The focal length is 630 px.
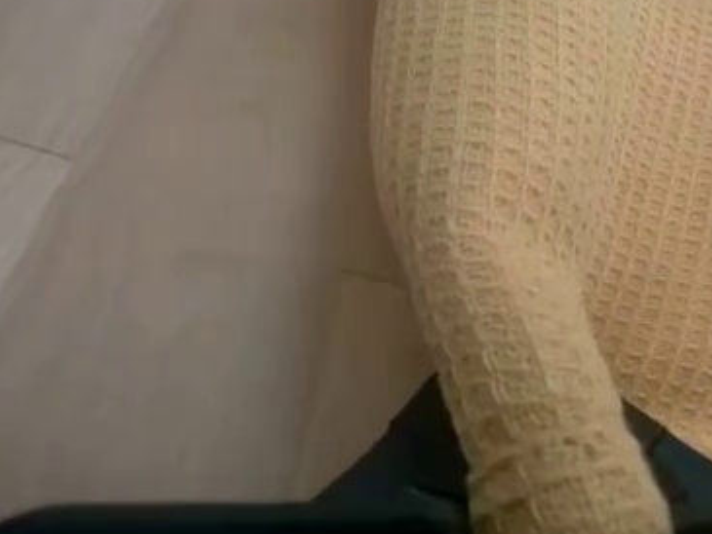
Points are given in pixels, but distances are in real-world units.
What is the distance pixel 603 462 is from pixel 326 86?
0.360 ft

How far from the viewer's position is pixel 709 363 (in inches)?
4.71

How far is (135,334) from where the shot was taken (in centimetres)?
11.7

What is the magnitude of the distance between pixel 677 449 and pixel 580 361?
0.062 feet

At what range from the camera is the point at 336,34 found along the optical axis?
15.5cm

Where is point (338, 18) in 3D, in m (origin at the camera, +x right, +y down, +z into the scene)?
(-0.004, -0.061, 0.156)

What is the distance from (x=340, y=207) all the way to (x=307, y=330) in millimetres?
28

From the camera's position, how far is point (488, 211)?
0.316ft

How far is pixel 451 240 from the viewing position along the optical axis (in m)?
0.094

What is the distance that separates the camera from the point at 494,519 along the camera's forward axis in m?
0.067

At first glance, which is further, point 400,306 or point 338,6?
point 338,6

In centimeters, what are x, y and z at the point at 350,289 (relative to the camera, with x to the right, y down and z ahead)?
(-0.1, 0.5, 13.1)

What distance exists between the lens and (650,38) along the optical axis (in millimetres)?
151

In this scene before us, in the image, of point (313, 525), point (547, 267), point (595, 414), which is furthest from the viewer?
point (547, 267)

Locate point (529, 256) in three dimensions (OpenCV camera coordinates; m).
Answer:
(0.027, -0.002, 0.095)

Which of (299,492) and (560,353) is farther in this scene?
(299,492)

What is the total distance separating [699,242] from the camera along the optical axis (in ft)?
0.425

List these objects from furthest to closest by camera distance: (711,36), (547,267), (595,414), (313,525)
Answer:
(711,36)
(547,267)
(595,414)
(313,525)

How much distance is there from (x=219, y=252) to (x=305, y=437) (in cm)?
3.9

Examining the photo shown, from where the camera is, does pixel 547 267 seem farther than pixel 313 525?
Yes

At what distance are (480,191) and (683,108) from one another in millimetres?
81

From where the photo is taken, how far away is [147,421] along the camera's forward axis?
0.367 feet
